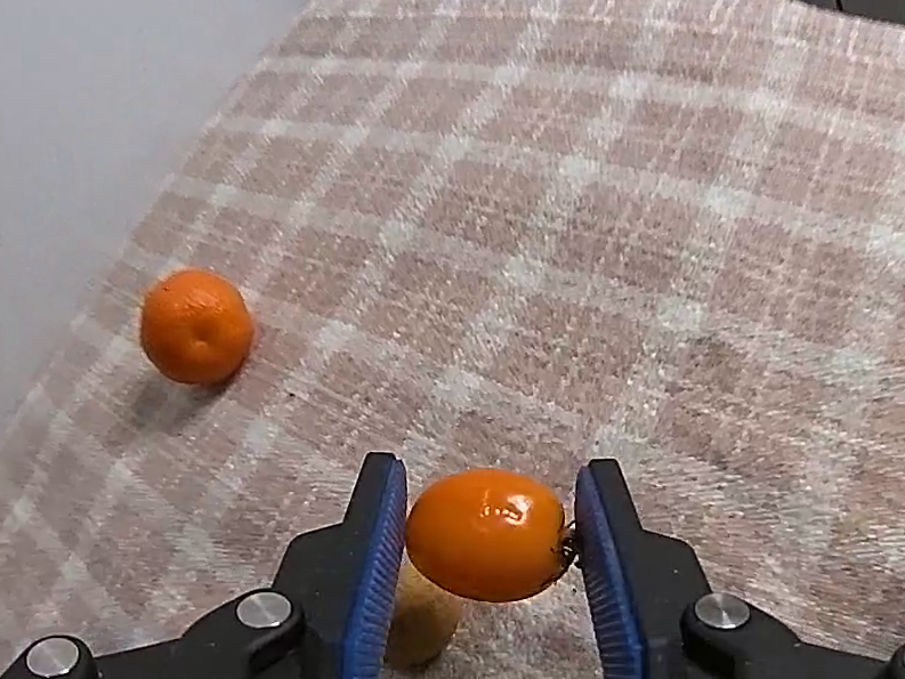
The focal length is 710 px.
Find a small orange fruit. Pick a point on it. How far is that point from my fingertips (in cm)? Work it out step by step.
Where the fingertips would meet: pixel (488, 493), depth ≈ 12.9 cm
Small orange fruit: pixel (195, 317), depth ≈ 20.7 cm
Ahead = object depth − fingertip depth = 20.7 − 12.9 = 7.8 cm
Right of the fingertips ≈ -9.0 cm
Down from the fingertips ≈ -3.1 cm
Distance = √(ahead² + right² + down²) = √(7.8² + (-9.0)² + (-3.1)²) = 12.3 cm
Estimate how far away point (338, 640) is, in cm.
7.4
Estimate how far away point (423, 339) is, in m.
0.202
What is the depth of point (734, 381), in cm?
16.1
